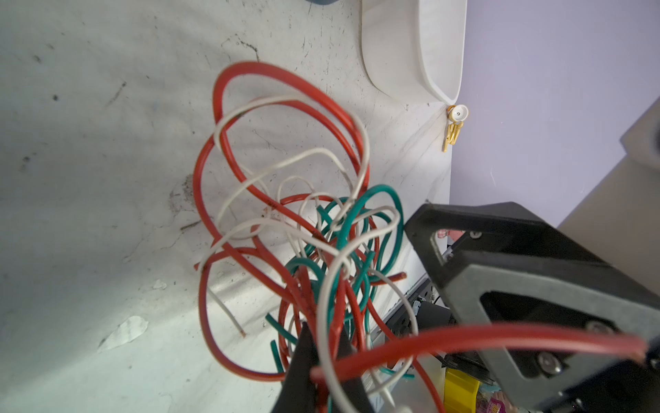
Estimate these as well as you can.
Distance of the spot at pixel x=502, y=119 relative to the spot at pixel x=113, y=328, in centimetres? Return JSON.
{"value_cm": 72.7}
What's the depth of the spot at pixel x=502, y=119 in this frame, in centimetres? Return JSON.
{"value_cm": 55.3}
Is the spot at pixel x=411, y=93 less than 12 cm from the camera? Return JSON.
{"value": false}
